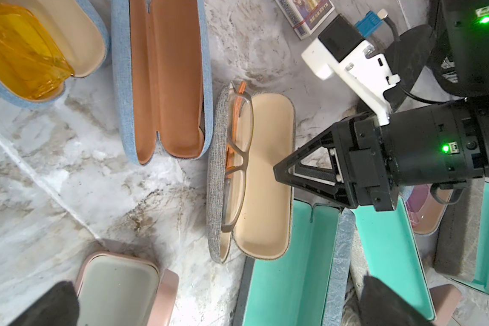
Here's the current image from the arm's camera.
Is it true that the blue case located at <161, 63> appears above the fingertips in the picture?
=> yes
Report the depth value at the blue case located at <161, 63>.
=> 27.1 cm
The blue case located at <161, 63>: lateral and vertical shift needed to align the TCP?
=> left by 5.3 cm; up by 1.9 cm
